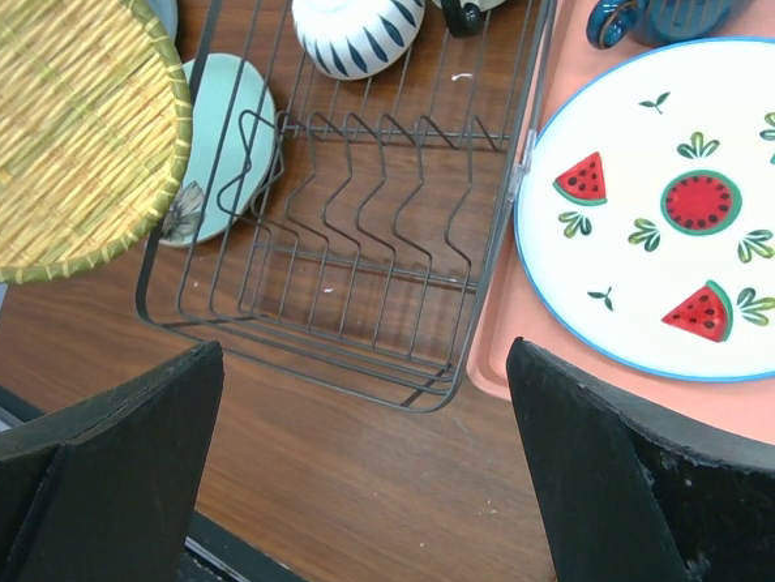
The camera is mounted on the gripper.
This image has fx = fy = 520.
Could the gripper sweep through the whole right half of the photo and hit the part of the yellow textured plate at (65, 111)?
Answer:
no
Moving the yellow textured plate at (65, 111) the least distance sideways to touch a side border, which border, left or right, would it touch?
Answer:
left
